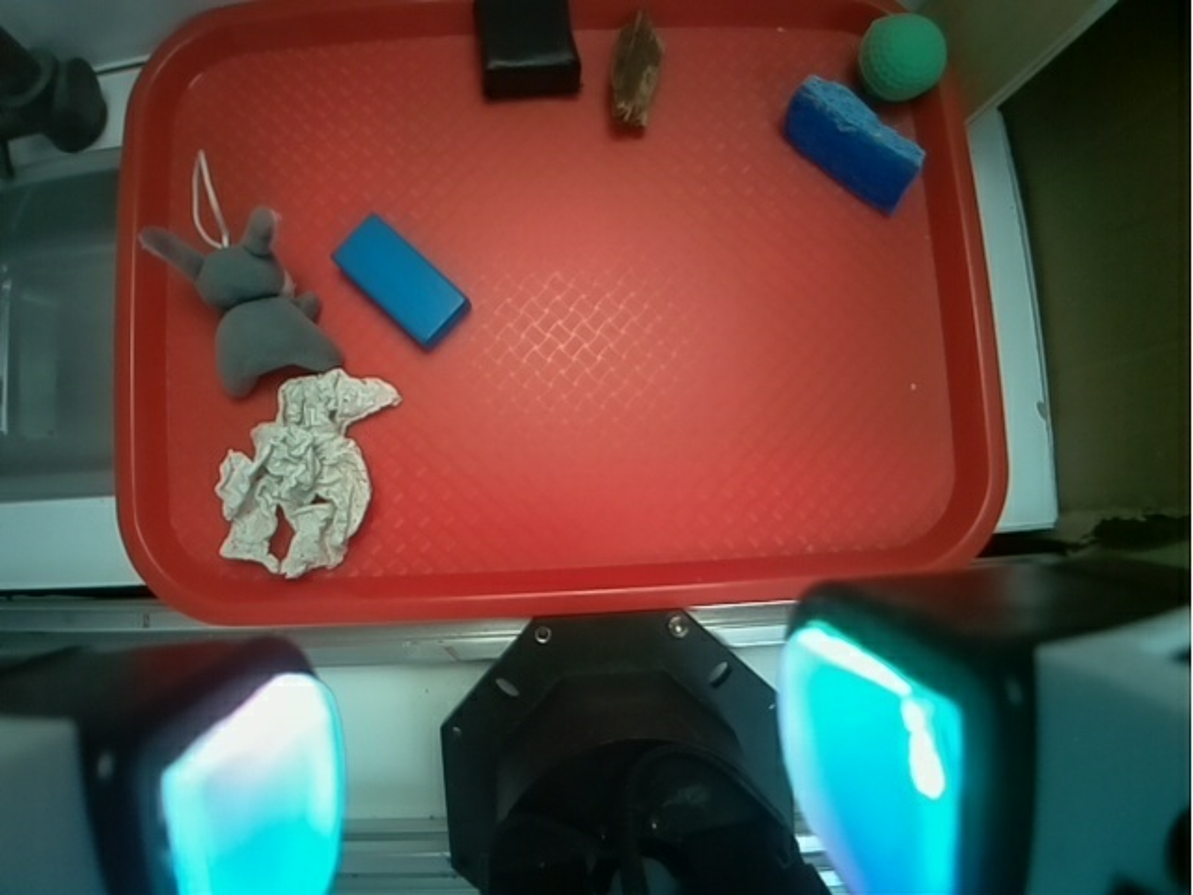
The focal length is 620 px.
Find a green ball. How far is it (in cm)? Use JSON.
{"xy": [901, 60], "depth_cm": 27.7}
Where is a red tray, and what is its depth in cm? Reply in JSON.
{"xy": [714, 386], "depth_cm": 29.1}
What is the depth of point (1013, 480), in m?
0.302
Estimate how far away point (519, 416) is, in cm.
29.0
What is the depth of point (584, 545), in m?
0.286
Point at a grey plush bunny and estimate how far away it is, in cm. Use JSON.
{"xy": [267, 334], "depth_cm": 26.4}
